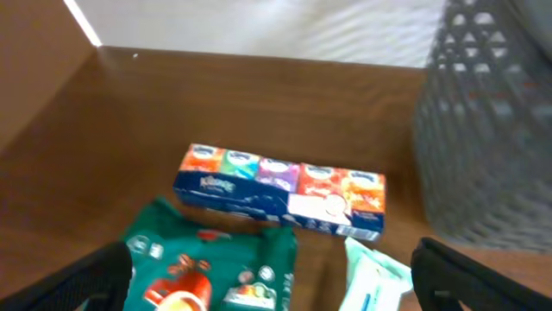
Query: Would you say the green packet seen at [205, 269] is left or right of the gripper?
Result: left
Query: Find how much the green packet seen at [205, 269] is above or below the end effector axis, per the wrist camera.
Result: down 15.7 cm
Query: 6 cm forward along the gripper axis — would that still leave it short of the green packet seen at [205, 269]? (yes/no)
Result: yes
